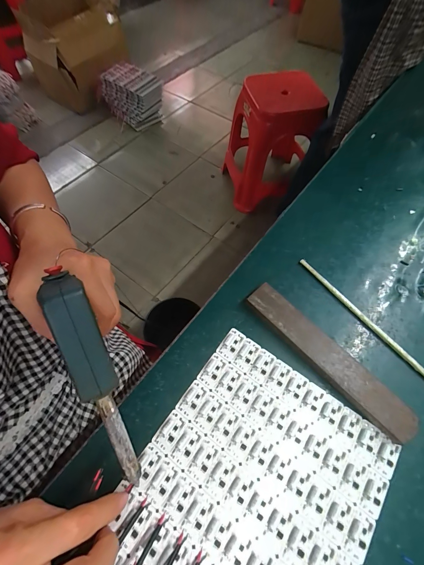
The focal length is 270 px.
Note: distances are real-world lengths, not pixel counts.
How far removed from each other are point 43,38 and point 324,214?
1.61 metres

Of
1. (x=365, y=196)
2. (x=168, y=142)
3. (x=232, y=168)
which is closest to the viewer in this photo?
(x=365, y=196)

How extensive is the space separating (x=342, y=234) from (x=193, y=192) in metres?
1.05

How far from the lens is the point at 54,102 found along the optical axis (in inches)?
60.21

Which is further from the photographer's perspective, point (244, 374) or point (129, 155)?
point (129, 155)

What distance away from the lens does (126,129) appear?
56.46 inches

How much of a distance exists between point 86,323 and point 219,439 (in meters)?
0.17

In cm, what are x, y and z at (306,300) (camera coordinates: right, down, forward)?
(11.6, 2.2, 32.8)

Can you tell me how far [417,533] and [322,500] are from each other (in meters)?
0.08

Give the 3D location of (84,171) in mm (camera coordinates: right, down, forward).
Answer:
(-640, -559, 1340)

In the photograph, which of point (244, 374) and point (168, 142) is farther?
point (168, 142)

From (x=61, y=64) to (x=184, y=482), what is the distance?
1777mm

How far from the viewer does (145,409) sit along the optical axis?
0.879 feet

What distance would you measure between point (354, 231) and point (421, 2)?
46.3 cm

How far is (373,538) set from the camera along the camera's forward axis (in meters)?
0.23

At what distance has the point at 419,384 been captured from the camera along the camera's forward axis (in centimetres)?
28.7

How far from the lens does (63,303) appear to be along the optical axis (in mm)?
173

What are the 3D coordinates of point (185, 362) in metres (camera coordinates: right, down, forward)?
(-0.029, 0.087, 0.290)

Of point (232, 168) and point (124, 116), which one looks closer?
point (232, 168)

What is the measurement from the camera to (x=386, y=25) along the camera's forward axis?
51.7 cm

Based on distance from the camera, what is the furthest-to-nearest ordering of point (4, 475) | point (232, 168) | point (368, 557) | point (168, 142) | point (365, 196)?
point (168, 142) > point (232, 168) > point (365, 196) > point (4, 475) > point (368, 557)

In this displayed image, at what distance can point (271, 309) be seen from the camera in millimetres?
303

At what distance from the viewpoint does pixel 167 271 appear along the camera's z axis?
1.12 meters
